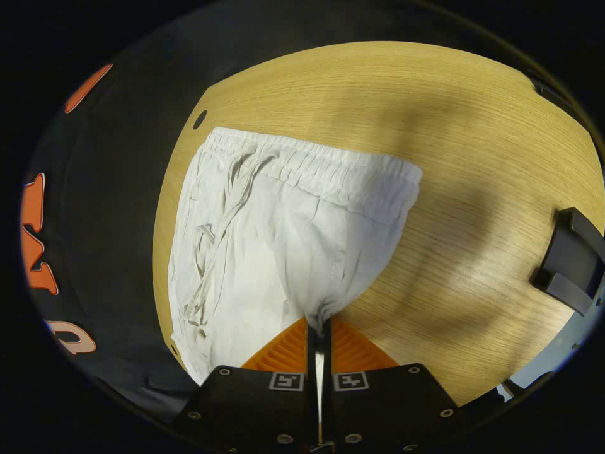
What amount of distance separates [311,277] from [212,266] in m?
0.14

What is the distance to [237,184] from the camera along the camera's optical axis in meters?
0.20

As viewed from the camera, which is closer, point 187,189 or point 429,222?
point 429,222

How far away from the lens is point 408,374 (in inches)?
1.96

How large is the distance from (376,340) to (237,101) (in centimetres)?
39.2

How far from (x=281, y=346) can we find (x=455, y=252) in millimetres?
115

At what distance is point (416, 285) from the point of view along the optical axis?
0.10 meters

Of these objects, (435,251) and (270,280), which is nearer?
(435,251)

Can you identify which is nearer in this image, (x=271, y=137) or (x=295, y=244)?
(x=295, y=244)

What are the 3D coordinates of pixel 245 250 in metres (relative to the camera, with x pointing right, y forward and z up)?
(-0.053, 0.182, -0.024)

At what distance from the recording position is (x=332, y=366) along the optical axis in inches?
2.79

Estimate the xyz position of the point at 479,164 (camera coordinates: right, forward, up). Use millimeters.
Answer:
(106, 81, 44)

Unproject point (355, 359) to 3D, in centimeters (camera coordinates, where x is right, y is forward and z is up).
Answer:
(2.4, 7.6, -7.3)

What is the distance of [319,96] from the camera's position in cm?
16.1

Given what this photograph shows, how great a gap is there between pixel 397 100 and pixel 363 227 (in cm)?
11.9

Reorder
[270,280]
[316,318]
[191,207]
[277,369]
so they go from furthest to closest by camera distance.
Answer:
[191,207]
[270,280]
[316,318]
[277,369]

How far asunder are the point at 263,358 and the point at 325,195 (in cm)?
11.9

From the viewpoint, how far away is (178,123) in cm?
43.0

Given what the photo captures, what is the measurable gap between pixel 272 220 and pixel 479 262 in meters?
0.15

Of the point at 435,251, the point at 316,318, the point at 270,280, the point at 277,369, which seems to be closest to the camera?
the point at 277,369

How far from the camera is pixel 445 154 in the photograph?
9.5 cm

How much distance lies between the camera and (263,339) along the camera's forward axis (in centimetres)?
16.4

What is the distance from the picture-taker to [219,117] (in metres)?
0.29
